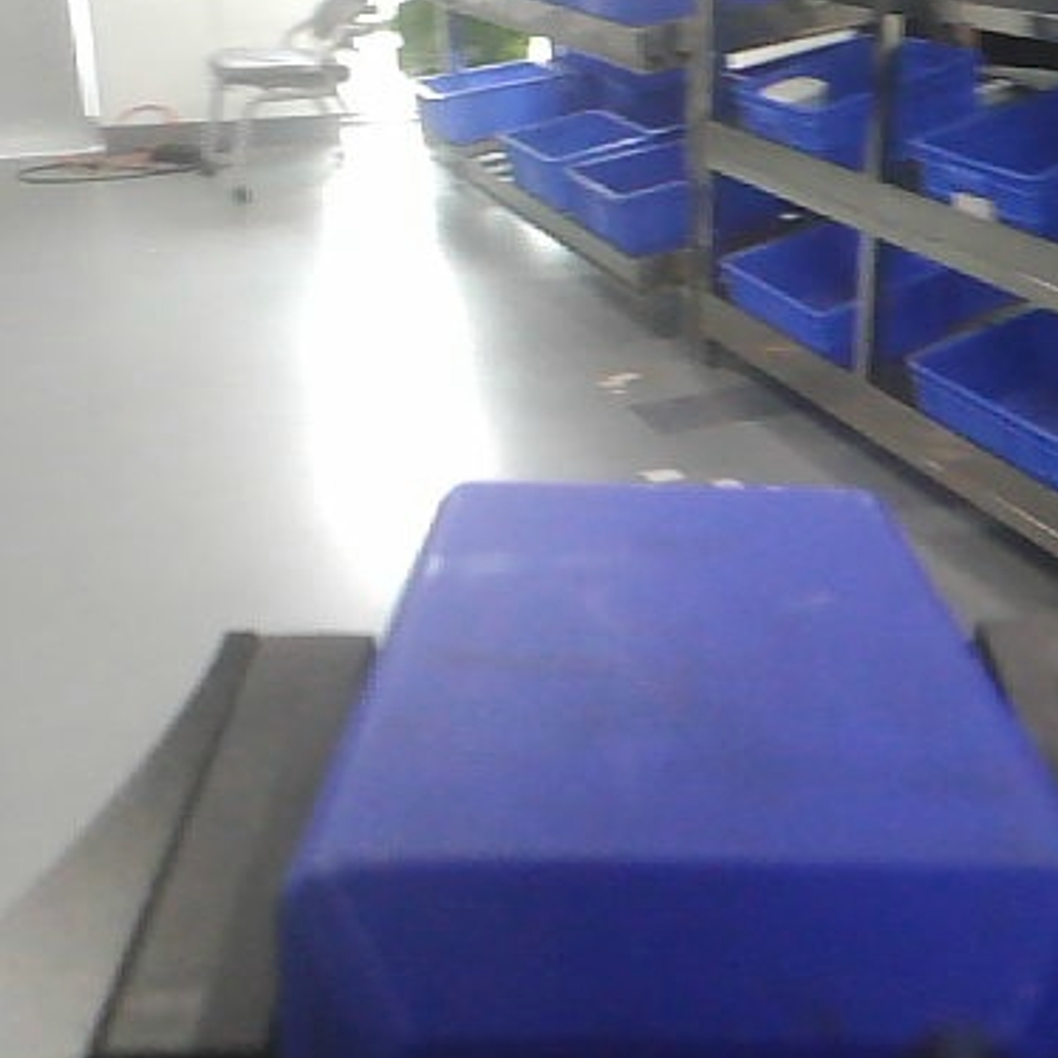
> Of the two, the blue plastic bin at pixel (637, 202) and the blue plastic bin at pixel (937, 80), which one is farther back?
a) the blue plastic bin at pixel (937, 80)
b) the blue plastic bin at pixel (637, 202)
b
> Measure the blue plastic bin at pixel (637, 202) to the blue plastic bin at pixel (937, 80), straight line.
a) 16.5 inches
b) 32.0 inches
b
